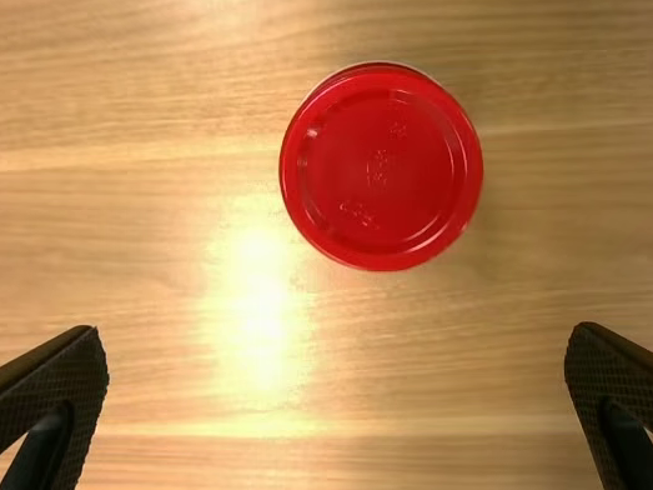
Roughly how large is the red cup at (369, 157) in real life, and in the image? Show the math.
Actual size ~ 6.4 cm
Edges: (308, 96), (452, 241)
Size in pixels = sqrt((452 - 308)**2 + (241 - 96)**2) = 204 px
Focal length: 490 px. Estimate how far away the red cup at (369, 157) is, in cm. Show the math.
Depth = focal length * actual size / size in pixels = 490 * 6.4 / 204 = 15.4 cm
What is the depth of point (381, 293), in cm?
26.8
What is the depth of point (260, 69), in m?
0.258
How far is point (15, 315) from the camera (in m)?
0.287
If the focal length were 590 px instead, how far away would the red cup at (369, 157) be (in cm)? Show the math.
Depth = focal length * actual size / size in pixels = 590 * 6.4 / 204 = 18.5 cm
